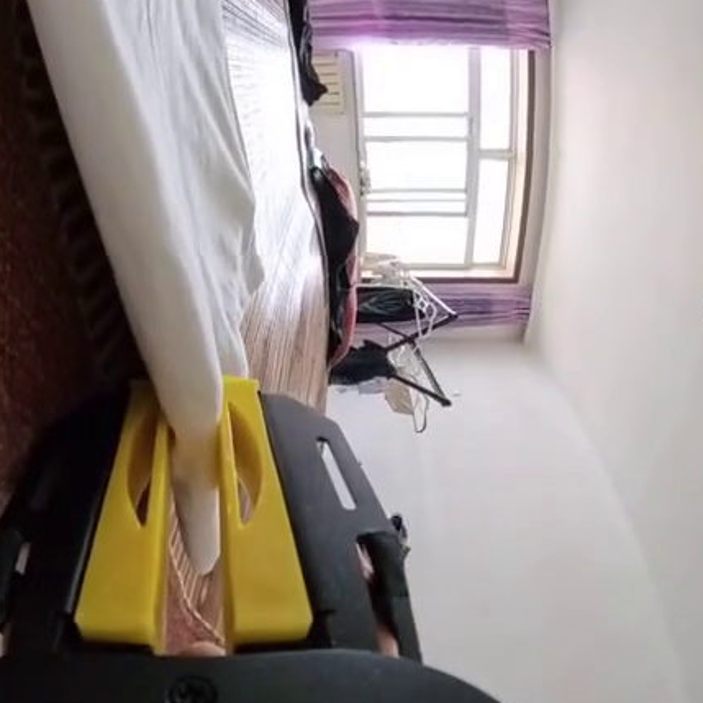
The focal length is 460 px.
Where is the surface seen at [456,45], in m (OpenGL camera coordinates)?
(1.209, 2.896, -3.999)

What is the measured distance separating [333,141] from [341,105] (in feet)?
1.264

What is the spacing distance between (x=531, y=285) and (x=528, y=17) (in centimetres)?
280.2

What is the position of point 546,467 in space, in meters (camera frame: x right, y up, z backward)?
(1.686, -0.956, -3.815)

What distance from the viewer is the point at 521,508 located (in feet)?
11.449

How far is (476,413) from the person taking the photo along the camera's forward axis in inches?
169.10

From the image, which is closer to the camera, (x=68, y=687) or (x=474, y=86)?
(x=68, y=687)

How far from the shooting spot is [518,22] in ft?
12.716

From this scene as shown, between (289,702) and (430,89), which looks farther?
(430,89)

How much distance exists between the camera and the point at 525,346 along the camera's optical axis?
5.204 m

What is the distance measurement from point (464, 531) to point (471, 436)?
96.6cm

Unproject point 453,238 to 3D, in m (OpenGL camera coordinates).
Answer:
(1.183, 1.240, -5.211)

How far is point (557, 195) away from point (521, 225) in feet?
1.813

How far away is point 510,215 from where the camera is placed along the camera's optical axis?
505.7cm

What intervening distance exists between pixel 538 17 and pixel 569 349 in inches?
127.23

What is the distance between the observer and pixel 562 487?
11.992 ft

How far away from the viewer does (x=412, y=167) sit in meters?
4.808

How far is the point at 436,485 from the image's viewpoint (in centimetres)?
362.5

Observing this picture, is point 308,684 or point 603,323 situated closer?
point 308,684

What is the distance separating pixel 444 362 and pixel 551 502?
1838mm

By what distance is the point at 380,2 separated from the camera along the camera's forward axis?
147.96 inches
